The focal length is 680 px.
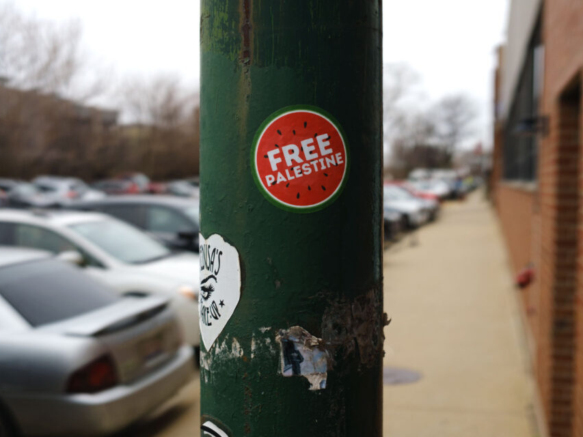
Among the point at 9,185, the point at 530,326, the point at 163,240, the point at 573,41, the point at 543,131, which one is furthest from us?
the point at 9,185

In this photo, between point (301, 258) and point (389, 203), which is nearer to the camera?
point (301, 258)

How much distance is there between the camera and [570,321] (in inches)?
186

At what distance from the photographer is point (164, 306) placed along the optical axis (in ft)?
18.5

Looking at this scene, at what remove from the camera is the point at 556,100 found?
5055 mm

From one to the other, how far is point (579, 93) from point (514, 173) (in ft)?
31.1

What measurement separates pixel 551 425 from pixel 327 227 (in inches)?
153

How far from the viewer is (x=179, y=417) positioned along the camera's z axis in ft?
19.3

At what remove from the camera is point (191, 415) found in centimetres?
590

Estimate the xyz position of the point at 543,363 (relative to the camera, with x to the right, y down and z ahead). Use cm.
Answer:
(192, 111, 516)

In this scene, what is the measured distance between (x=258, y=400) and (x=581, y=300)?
2.71 meters

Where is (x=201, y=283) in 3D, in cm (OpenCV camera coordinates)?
(-21, 15, 161)

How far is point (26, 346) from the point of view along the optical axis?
4710mm

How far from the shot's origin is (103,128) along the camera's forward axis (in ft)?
147

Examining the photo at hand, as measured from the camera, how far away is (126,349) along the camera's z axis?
5.00 metres

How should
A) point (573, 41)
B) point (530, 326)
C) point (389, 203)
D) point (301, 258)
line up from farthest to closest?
point (389, 203)
point (530, 326)
point (573, 41)
point (301, 258)

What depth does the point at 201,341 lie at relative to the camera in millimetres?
1644

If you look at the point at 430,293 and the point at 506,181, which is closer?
the point at 430,293

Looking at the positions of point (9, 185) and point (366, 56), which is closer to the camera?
point (366, 56)

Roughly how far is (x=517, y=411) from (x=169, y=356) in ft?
9.68

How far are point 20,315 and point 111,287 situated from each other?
4.82ft

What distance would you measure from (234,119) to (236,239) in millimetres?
261

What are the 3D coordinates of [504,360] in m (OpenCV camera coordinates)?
(2.30, 1.53, 7.30)
